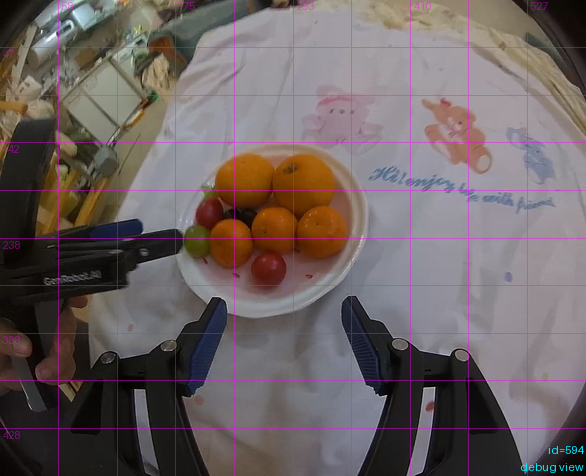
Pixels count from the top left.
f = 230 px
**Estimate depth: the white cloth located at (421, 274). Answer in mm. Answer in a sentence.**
The white cloth located at (421, 274) lies at roughly 168 mm from the camera.

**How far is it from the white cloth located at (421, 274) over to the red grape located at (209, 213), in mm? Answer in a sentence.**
From the white cloth located at (421, 274) to the red grape located at (209, 213) it is 214 mm.

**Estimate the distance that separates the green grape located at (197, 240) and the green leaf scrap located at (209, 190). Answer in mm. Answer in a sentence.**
A string stretched from the green grape located at (197, 240) to the green leaf scrap located at (209, 190) would measure 75 mm.

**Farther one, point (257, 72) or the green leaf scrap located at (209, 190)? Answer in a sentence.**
Checking point (257, 72) against the green leaf scrap located at (209, 190), the farther from the camera turns out to be point (257, 72).

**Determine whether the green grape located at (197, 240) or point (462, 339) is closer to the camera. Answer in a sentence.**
Of point (462, 339) and the green grape located at (197, 240), the one nearer the lens is point (462, 339).

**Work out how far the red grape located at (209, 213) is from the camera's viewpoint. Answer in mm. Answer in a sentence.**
The z-distance from the camera to the red grape located at (209, 213) is 228 mm.

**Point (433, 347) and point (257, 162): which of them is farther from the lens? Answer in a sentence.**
Of point (433, 347) and point (257, 162), the one with the larger depth is point (257, 162).

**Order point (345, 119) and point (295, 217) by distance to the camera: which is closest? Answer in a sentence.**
Between point (345, 119) and point (295, 217), the one more in the foreground is point (295, 217).

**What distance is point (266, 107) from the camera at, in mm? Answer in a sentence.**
The depth at point (266, 107) is 301 mm.

